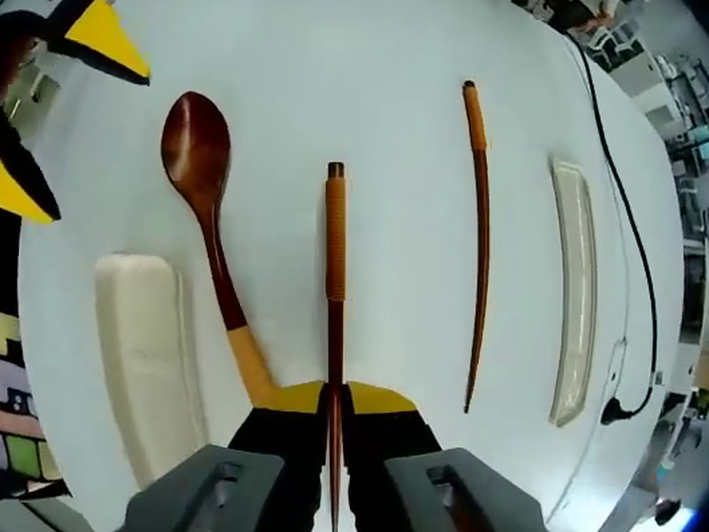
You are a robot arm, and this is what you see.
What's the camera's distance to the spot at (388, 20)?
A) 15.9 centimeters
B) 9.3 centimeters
A
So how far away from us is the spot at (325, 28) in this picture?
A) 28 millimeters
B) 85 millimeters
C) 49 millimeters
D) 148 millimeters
D
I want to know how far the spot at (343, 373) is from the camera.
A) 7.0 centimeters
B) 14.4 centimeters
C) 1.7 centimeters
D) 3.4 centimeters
B
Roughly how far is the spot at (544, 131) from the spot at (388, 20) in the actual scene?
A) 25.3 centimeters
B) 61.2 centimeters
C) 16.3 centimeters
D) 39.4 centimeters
C
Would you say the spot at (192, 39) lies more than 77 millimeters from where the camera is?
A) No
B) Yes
B
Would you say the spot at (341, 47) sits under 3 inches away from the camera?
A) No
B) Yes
A
